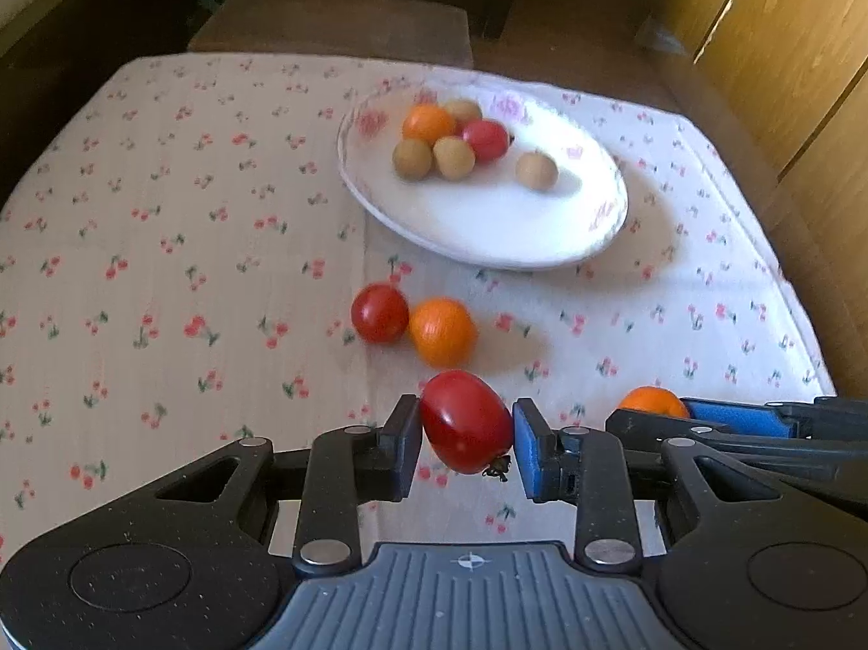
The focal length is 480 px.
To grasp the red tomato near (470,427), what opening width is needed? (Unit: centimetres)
About 2.6cm.
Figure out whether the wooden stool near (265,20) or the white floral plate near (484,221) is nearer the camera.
The white floral plate.
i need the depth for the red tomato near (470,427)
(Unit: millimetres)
About 141mm.
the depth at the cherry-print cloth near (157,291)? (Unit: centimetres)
About 21.0cm.
